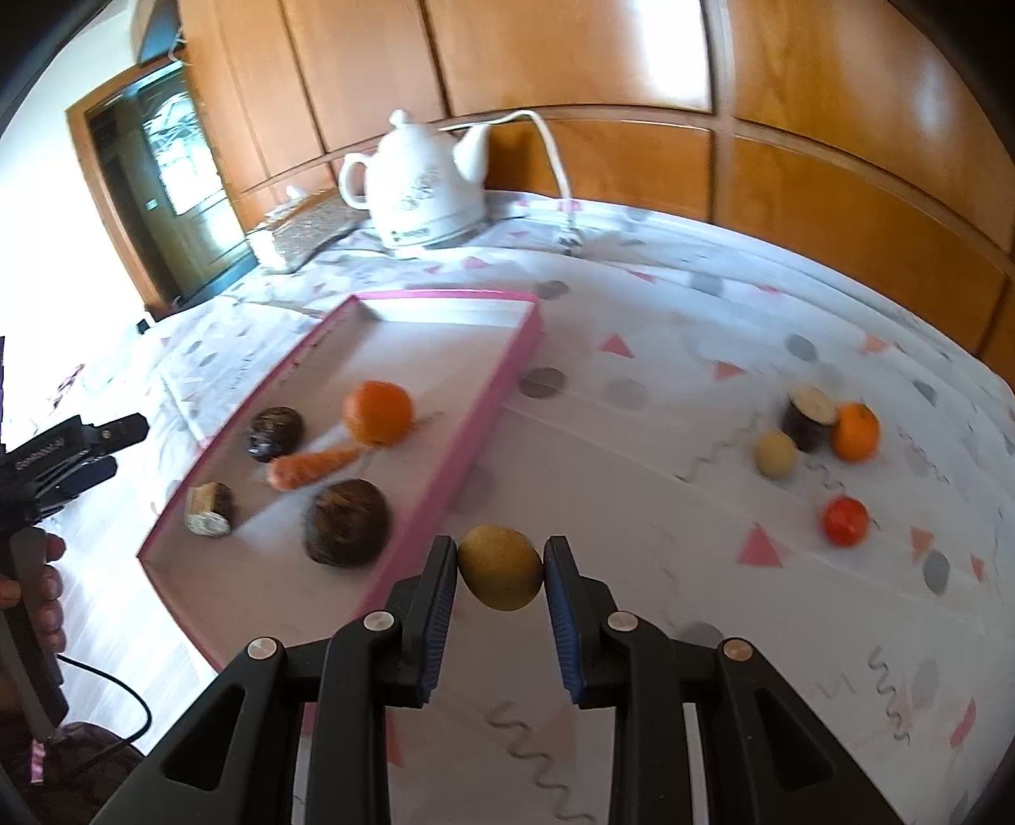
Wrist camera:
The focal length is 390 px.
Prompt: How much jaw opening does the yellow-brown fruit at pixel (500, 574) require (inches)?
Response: 0.9

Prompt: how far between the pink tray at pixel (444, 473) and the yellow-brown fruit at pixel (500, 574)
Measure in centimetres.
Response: 8.5

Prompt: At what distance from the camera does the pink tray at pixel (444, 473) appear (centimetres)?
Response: 18.6

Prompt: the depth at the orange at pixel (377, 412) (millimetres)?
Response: 208

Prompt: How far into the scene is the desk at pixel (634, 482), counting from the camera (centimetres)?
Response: 19.6

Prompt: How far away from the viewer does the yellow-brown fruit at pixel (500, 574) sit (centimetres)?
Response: 10.8

